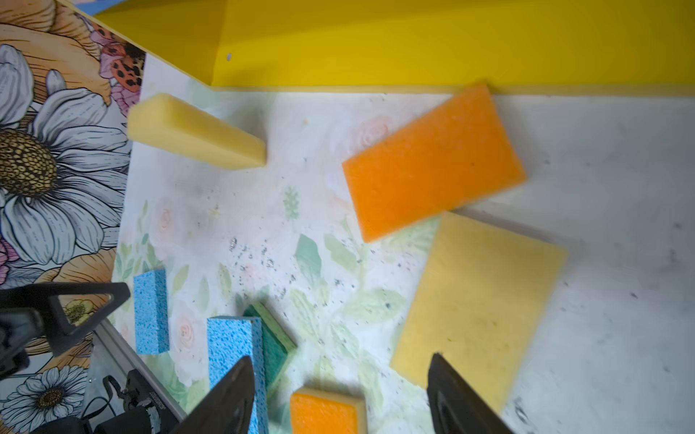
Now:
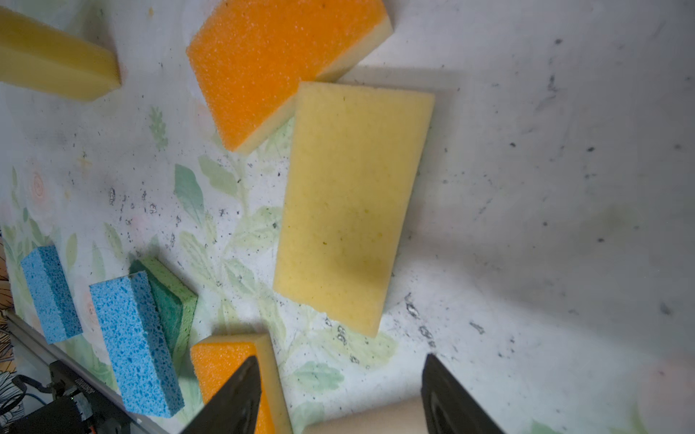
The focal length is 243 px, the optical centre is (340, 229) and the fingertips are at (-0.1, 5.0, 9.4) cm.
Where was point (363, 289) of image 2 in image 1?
[482, 388]
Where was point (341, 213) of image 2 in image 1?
[469, 319]
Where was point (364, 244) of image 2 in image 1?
[489, 350]
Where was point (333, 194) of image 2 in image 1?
[463, 301]
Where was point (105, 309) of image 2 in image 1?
[218, 343]
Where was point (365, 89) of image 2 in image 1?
[505, 231]
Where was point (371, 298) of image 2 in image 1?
[490, 399]
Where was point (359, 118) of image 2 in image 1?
[497, 251]
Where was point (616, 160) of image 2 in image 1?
out of view
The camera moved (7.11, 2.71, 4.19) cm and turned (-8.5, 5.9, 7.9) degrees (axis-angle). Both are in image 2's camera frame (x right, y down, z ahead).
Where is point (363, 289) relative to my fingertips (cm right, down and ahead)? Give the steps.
Same point in image 1: (482, 388)
Lens distortion: small
With the camera's turn undone = (482, 388) rotated by (8.5, -5.9, -7.9) degrees = (457, 318)
Parallax in x = 457 - 363 = 94 px
Pixels from centre = 457 - 340 = 117 px
Depth = (focal length * move right - pixels from centre * move ahead) / parallax = (243 * 7.11 - 117 * 4.19) / 94 = (1727.73 - 490.23) / 94 = 1237.5 / 94 = 13.2 cm
Right of the camera ~ 1.2 cm
Down from the camera ~ 3.0 cm
Offset = (right, down, depth) - fingertips = (1.2, 3.0, 13.2) - (-0.1, 5.0, 9.4) = (1.3, -2.0, 3.8) cm
Between the fingers? no
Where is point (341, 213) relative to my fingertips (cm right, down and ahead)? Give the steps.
Same point in image 1: (469, 319)
Lens distortion: small
With the camera's turn undone = (469, 319) rotated by (8.5, -5.9, -7.9) degrees = (442, 262)
Parallax in x = 442 - 341 = 101 px
Pixels from centre = 442 - 340 = 102 px
Depth = (focal length * move right - pixels from centre * move ahead) / parallax = (243 * 7.11 - 102 * 4.19) / 101 = (1727.73 - 427.38) / 101 = 1300.35 / 101 = 12.9 cm
Right of the camera = (x - centre x) * depth / focal length = (341 - 340) * 12.9 / 243 = 0.1 cm
Down from the camera = (y - centre y) * depth / focal length = (213 - 229) * 12.9 / 243 = -0.8 cm
Offset = (right, down, depth) - fingertips = (0.1, -0.8, 12.9) - (-0.1, 5.0, 9.4) = (0.2, -5.8, 3.5) cm
Between the fingers? no
